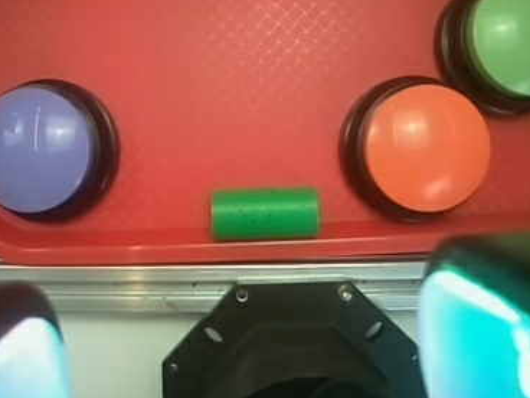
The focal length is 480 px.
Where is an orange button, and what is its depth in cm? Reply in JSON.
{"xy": [427, 147], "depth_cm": 26.2}
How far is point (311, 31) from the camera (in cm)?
30.0
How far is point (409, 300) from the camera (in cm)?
28.5
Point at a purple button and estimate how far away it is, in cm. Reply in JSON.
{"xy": [39, 150], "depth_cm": 25.9}
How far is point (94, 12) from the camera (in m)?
0.30
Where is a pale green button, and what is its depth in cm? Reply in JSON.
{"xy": [522, 36], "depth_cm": 26.6}
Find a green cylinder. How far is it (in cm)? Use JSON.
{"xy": [264, 214], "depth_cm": 27.0}
